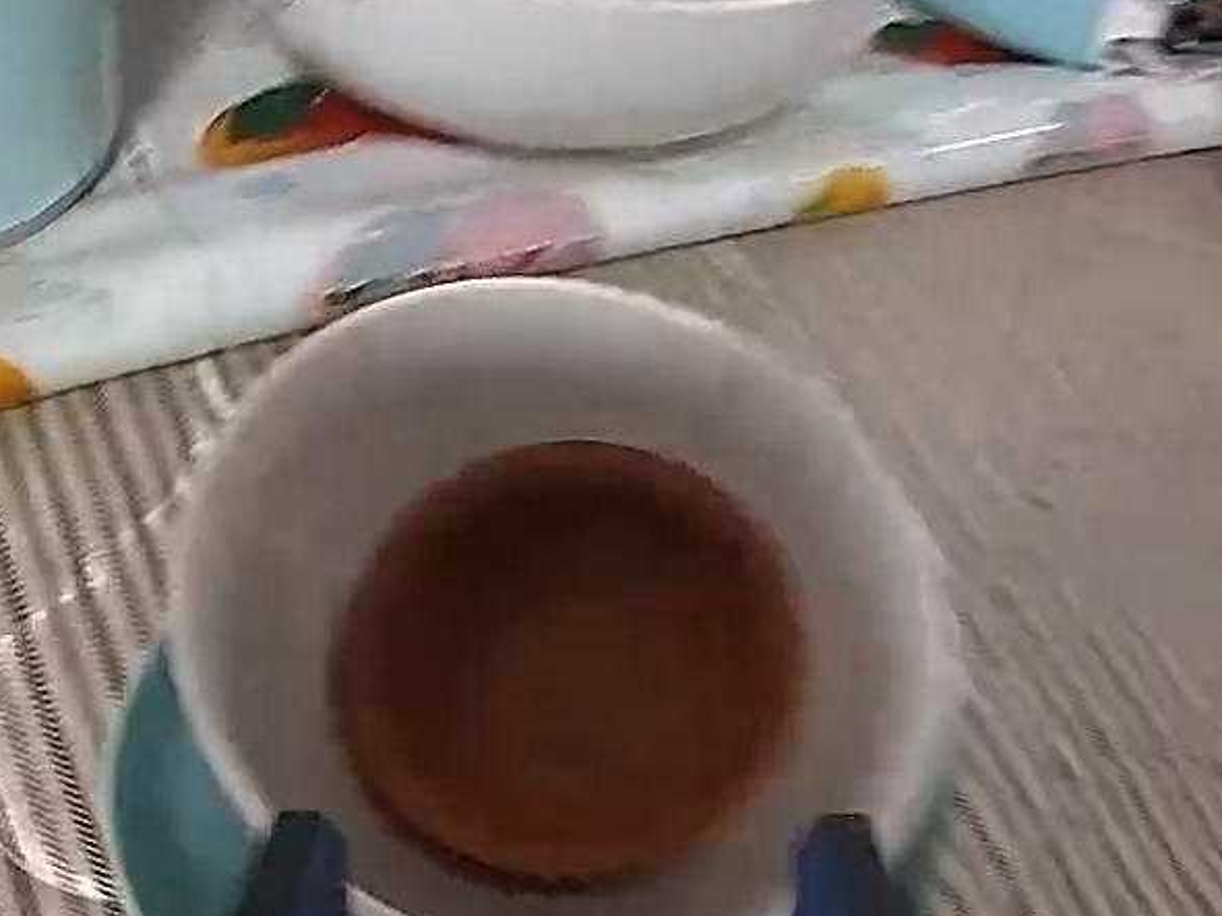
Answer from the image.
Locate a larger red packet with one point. I'd need a view that shows the larger red packet, and this one doesn't.
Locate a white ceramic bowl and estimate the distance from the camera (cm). (257, 515), 19.3 centimeters
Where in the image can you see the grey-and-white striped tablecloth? (1210, 495)
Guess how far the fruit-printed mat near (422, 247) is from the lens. 29.8 centimeters
